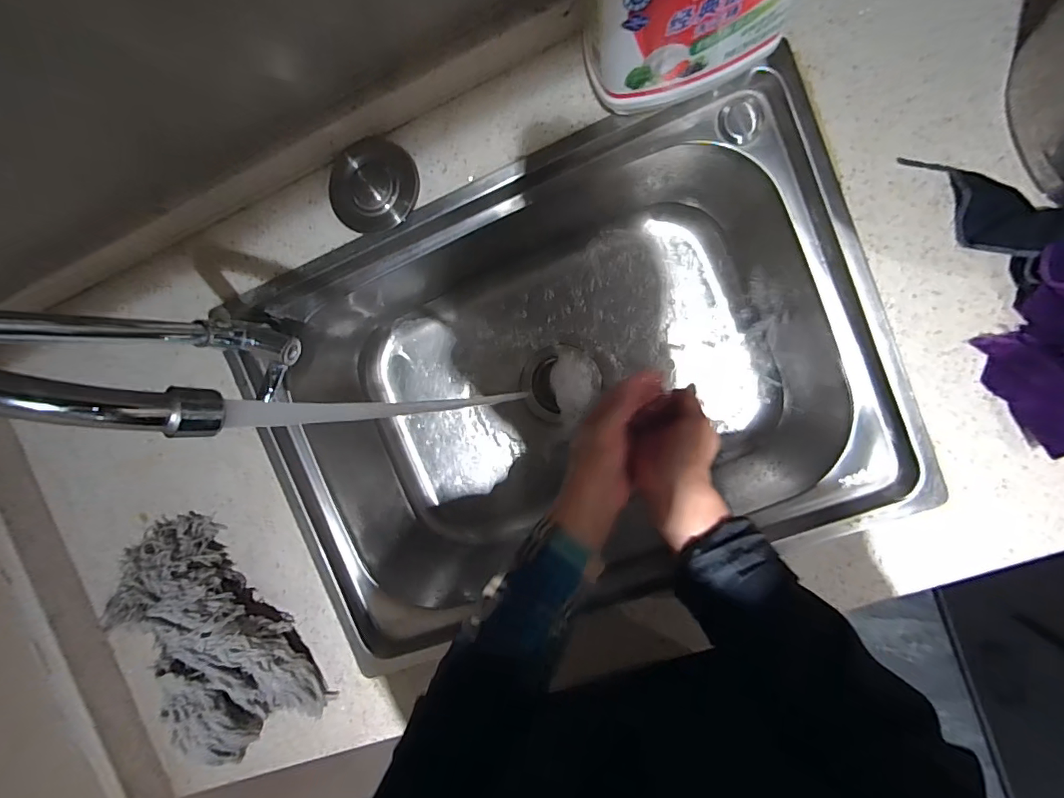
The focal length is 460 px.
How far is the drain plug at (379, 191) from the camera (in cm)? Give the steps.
Edges: (375, 135), (375, 233)
Real size ~ 9.2 cm
Size in the image = 233 - 135 = 98 px
Depth = focal length * real size / size in the image = 460 * 9.2 / 98 = 43.2 cm
